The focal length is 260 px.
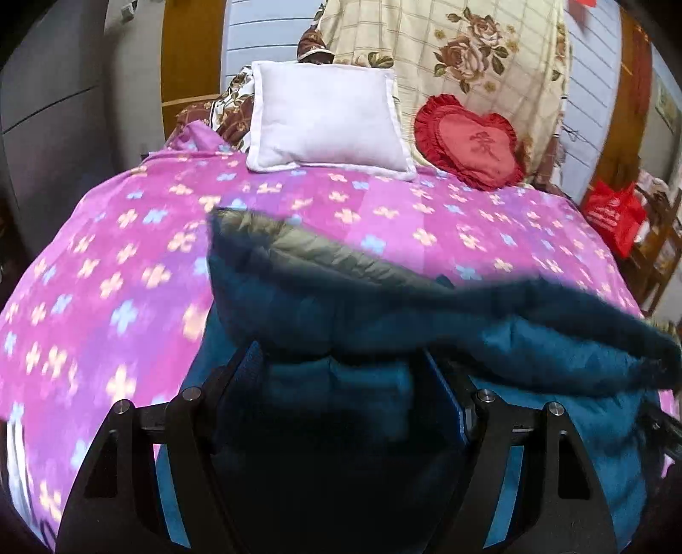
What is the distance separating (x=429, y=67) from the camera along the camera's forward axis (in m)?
0.619

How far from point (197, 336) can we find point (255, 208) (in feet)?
0.806

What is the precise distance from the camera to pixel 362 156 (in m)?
0.580

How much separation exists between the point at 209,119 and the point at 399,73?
2.007 feet

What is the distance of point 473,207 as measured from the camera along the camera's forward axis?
1.734ft

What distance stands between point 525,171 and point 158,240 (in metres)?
1.118

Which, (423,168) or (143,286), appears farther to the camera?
(423,168)

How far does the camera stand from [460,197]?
554 mm

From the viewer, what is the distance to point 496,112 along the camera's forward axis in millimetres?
706

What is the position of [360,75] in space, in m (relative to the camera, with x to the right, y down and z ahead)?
(0.066, -0.576, 0.577)

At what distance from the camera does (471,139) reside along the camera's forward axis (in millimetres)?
715

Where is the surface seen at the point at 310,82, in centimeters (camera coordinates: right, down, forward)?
(-7.0, -51.6, 54.3)

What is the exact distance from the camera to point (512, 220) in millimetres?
527

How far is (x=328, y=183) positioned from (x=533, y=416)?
19.71 inches

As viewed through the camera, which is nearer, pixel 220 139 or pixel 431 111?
pixel 220 139

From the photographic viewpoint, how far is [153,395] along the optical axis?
173 mm

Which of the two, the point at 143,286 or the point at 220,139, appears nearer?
the point at 143,286
